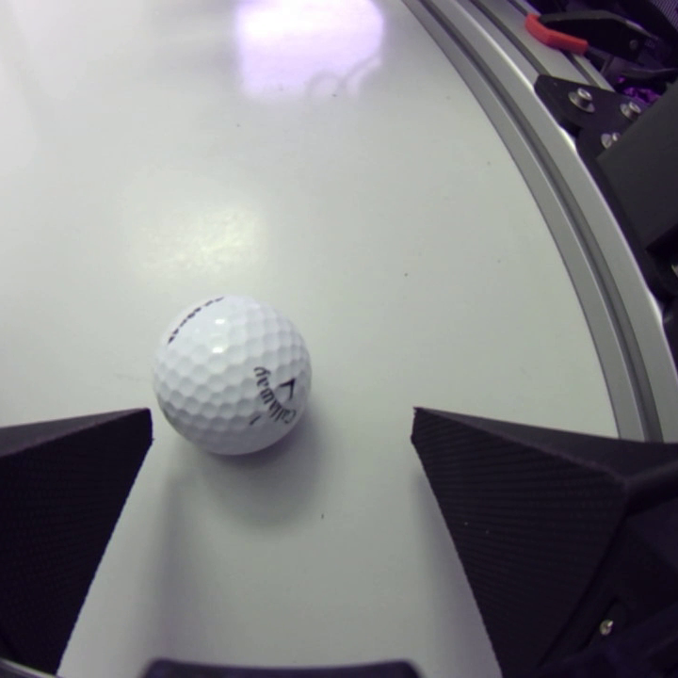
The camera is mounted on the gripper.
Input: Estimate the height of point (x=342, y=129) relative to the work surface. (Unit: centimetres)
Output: 0.0
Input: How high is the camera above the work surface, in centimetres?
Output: 13.3
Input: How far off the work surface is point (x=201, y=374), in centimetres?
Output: 4.2
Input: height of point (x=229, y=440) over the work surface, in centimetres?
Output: 3.3
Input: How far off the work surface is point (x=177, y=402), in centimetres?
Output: 3.7
